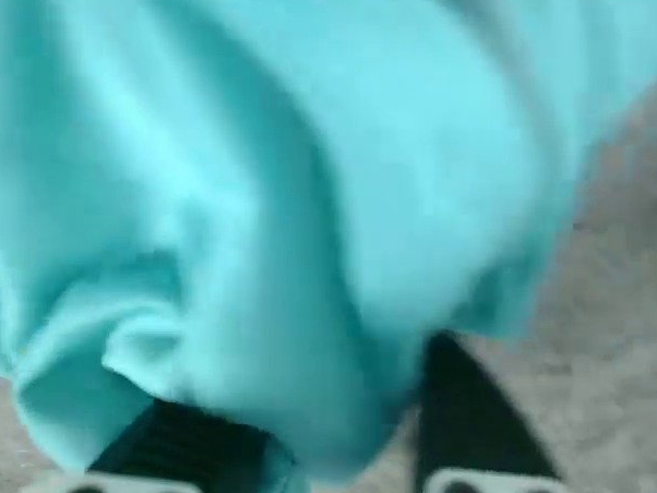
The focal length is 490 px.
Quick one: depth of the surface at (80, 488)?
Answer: 7.3 centimetres
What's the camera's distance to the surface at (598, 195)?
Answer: 9.8 centimetres
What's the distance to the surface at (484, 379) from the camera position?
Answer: 10.3 centimetres
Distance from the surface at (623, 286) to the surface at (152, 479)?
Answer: 10.4 centimetres
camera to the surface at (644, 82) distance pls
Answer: 8.3 centimetres
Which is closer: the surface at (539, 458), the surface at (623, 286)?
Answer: The surface at (539, 458)
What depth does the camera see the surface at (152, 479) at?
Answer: 7.8 centimetres
